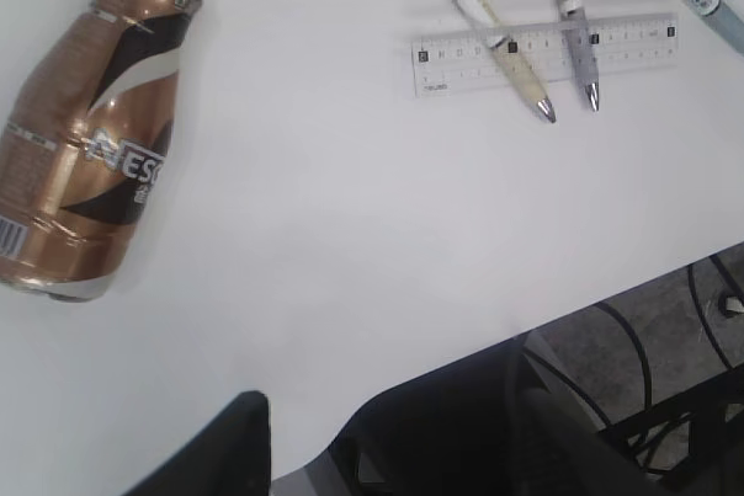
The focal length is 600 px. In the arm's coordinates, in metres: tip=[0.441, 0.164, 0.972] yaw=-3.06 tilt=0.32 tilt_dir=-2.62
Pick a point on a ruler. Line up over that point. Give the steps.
Ruler: at (453, 62)
Where the gripper would land: (273, 247)
Gap right in the picture ≈ 0.099 m
Gap up in the picture ≈ 0.095 m
Picture right, in the arm's axes = (cos(yaw), sin(yaw)) = (cos(-3.06), sin(-3.06)) = (-0.997, -0.082)
Picture up, in the arm's axes = (-sin(yaw), cos(yaw)) = (0.082, -0.997)
Move = gap right × picture right + gap up × picture up = 0.099 × (-0.997, -0.082) + 0.095 × (0.082, -0.997) = (-0.091, -0.103) m
Target = tip + move = (0.441, 0.164) + (-0.091, -0.103) = (0.350, 0.061) m
Length of the move = √((-0.091)² + (-0.103)²) = 0.137 m
Lined up before moving (within 0.02 m)? 0.137 ≥ 0.02, so no
